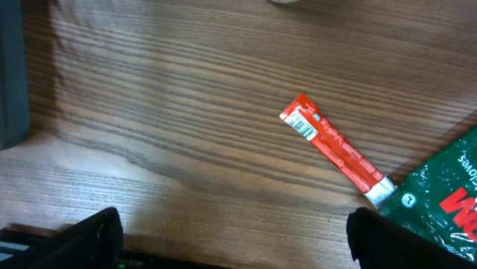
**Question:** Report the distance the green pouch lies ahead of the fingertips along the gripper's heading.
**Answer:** approx. 12.1 cm

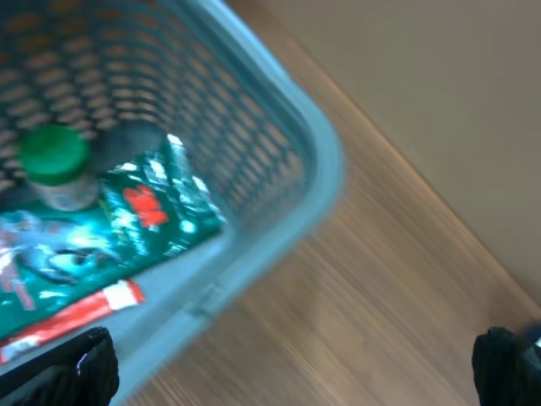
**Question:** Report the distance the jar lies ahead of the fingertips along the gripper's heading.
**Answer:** approx. 31.1 cm

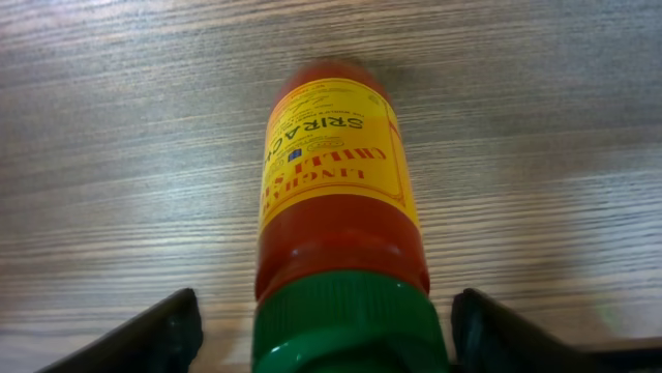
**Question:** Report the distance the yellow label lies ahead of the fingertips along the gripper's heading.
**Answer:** approx. 1.7 cm

